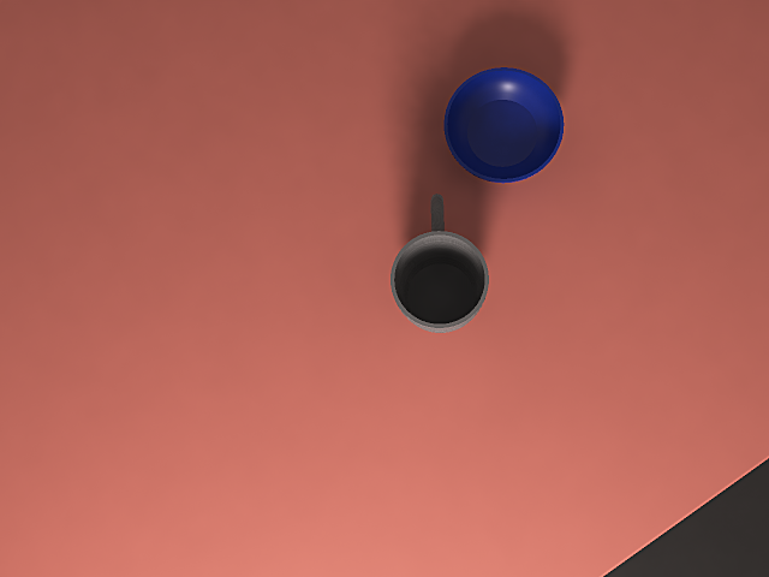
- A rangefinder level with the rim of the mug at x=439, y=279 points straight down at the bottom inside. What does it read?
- 8.1 centimetres
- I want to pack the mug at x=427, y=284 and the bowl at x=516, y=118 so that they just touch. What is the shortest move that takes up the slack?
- 3.6 centimetres
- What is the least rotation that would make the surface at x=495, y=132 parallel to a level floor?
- 0 deg
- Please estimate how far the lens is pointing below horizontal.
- 80 deg
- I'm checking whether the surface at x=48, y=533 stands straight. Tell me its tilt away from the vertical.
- 90 deg
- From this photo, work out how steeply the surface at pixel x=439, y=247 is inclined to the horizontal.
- 86 deg
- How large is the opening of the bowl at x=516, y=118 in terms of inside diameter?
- 9.2 centimetres
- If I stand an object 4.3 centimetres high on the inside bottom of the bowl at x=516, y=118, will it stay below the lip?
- no
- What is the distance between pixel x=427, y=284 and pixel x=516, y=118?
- 15.9 centimetres
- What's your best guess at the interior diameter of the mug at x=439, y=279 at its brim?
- 6.8 centimetres
